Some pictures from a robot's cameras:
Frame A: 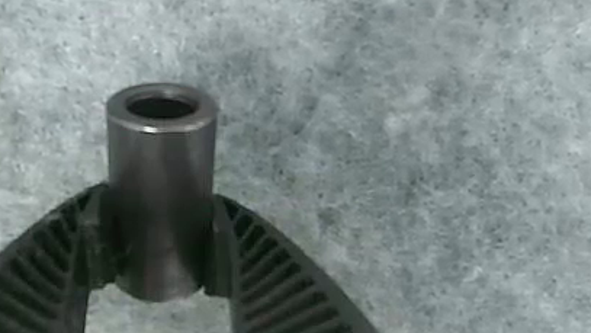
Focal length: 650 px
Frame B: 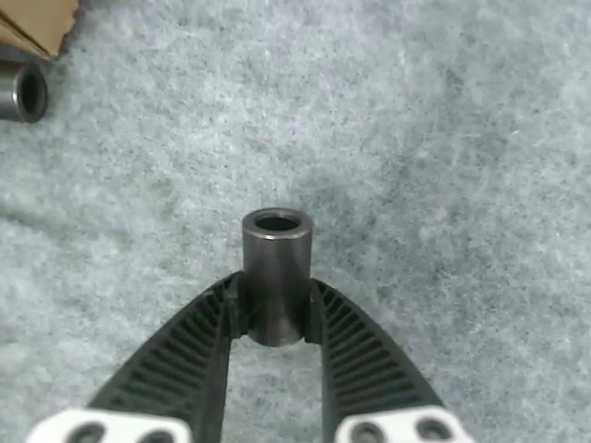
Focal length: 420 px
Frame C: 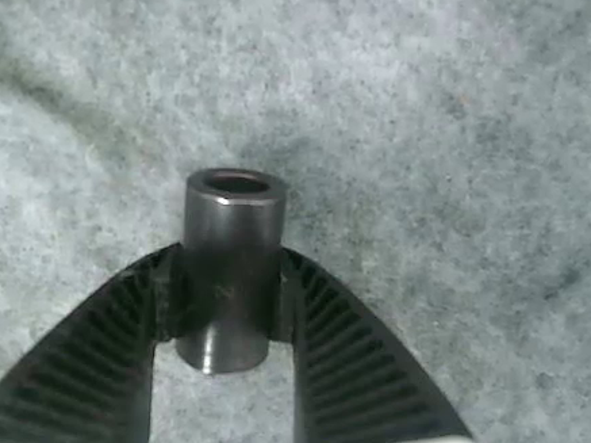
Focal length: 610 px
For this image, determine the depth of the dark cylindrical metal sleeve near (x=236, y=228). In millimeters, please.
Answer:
107
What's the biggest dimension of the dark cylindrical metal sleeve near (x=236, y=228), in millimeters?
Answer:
39
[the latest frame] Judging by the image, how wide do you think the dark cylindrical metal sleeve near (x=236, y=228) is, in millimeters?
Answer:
17
